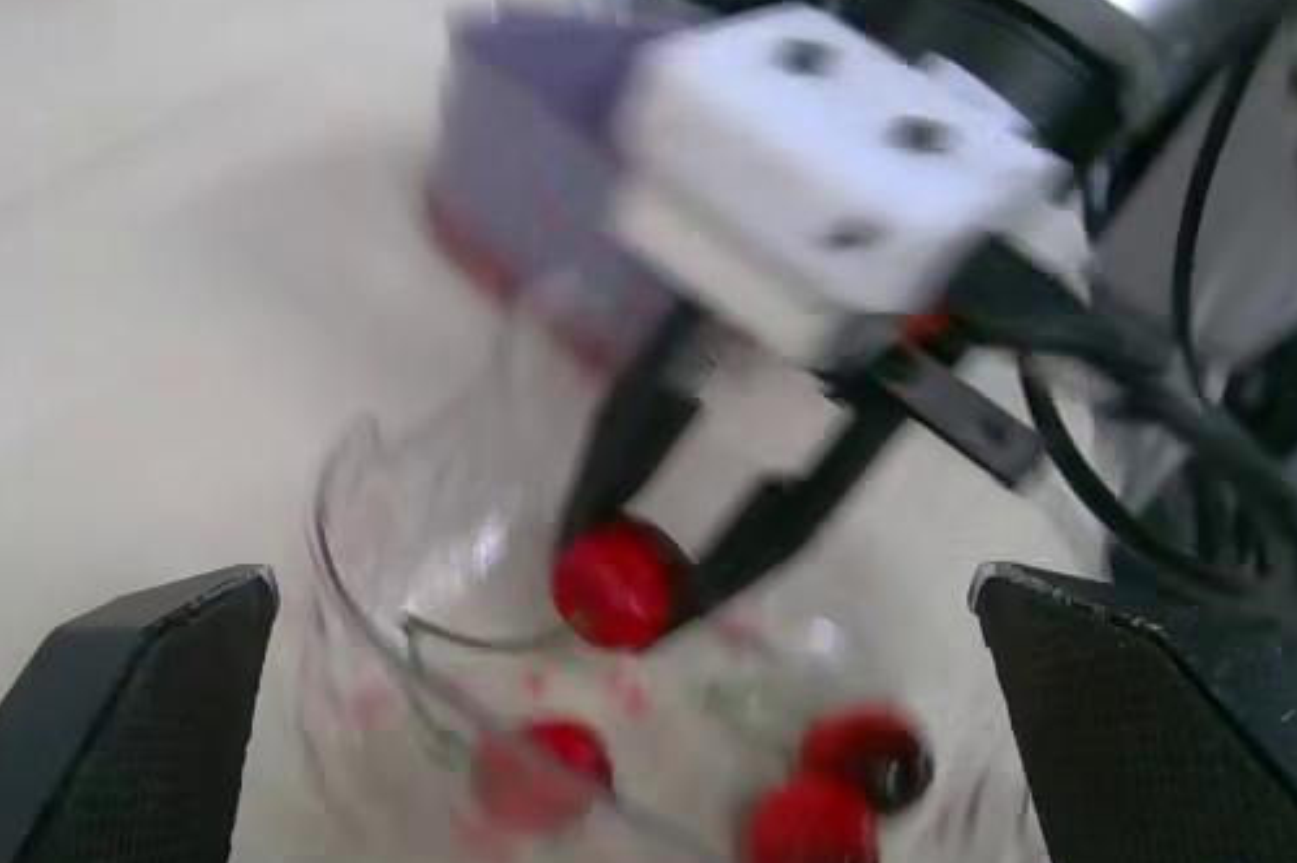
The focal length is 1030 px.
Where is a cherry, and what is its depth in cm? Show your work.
Pixel: (864, 744)
Endpoints: (813, 721), (929, 781)
Apparent span = √((929 − 813)² + (781 − 721)²) = 131 px
Real span ≈ 3.0 cm
Distance = focal length × real span ÷ apparent span = 1030 × 3.0 ÷ 131 = 23.6 cm
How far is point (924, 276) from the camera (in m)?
0.132
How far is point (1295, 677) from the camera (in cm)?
6.7
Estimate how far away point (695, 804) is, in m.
0.228
